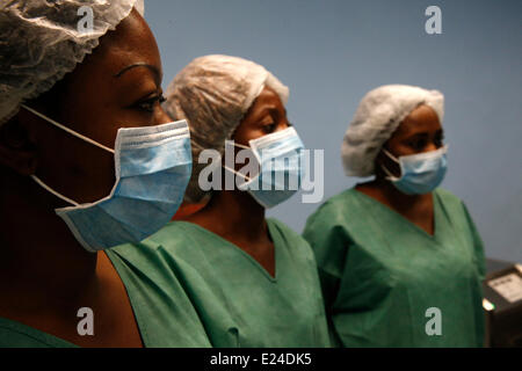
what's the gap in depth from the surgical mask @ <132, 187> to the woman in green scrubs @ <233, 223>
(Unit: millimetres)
320 mm.
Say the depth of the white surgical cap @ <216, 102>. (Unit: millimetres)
1031 mm.
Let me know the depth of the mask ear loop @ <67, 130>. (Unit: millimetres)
710 mm.
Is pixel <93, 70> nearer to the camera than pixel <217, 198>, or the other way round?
Pixel <93, 70>.
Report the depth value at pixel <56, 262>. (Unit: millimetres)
746 mm.
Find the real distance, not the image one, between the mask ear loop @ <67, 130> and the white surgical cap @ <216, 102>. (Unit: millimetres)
356 mm.
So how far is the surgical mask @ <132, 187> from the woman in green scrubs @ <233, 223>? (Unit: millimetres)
341 mm.
